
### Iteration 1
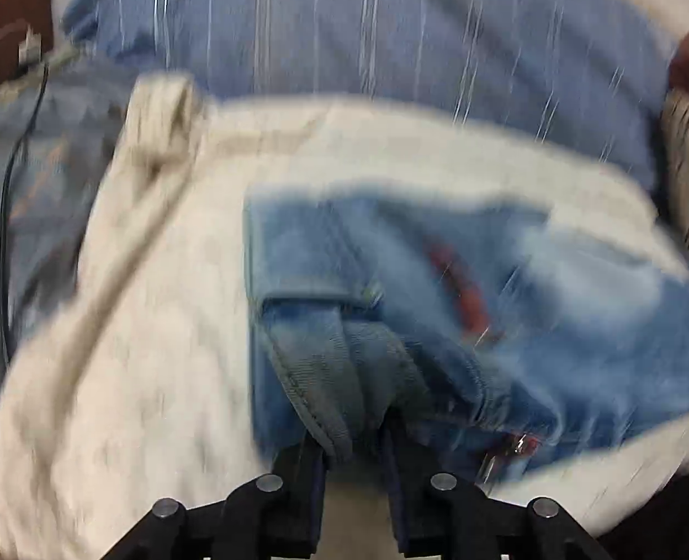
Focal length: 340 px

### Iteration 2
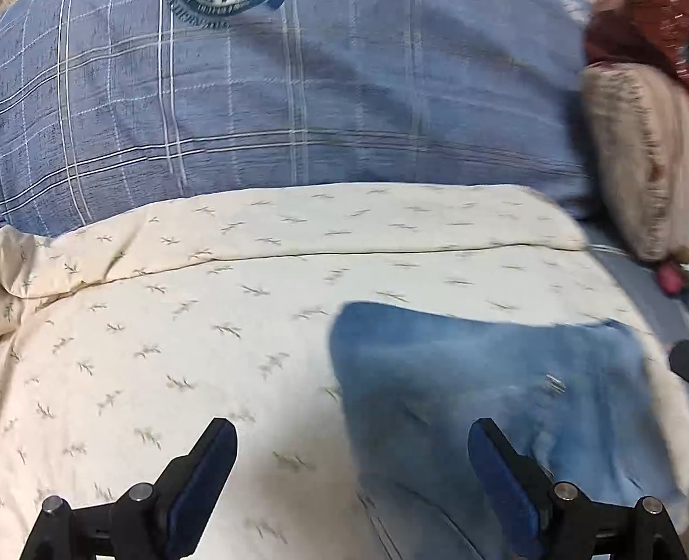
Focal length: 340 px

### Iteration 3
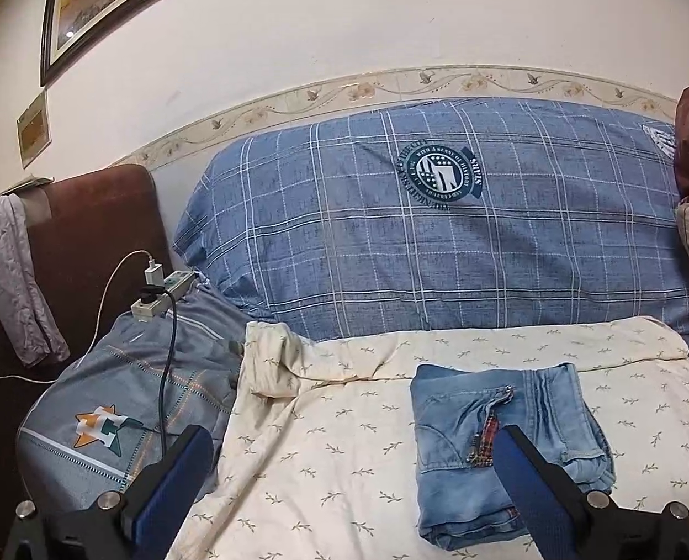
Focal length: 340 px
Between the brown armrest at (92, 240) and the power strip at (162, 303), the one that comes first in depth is the power strip.
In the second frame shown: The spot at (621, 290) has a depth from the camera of 337 mm.
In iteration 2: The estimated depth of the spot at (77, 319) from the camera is 267 mm.
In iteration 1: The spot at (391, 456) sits 83 mm from the camera.
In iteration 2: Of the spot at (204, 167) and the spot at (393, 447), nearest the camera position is the spot at (393, 447).
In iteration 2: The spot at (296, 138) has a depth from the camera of 388 mm.
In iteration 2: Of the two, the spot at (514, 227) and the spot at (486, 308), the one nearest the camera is the spot at (486, 308).
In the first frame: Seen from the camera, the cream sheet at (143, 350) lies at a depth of 189 mm.
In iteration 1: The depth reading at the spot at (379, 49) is 400 mm.
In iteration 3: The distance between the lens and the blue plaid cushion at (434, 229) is 595 mm.
